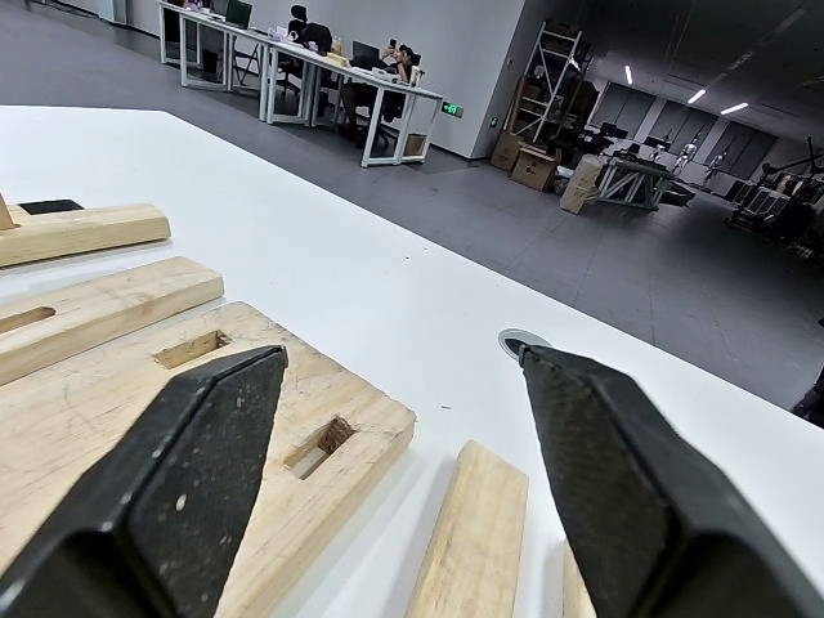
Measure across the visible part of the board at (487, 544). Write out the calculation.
Physical size ≈ 3.7 cm
Edge pixels: (435, 528), (520, 555)
Size in pixels = sqrt((520 - 435)^2 + (555 - 528)^2) = 89 px
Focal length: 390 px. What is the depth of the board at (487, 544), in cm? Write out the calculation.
Depth = focal length * physical size / size in pixels = 390 * 3.7 / 89 = 16.2 cm
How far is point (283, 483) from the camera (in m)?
0.158
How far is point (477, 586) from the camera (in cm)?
15.2
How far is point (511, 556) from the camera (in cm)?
16.4
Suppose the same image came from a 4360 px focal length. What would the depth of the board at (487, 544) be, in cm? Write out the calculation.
Depth = focal length * physical size / size in pixels = 4360 * 3.7 / 89 = 181.3 cm
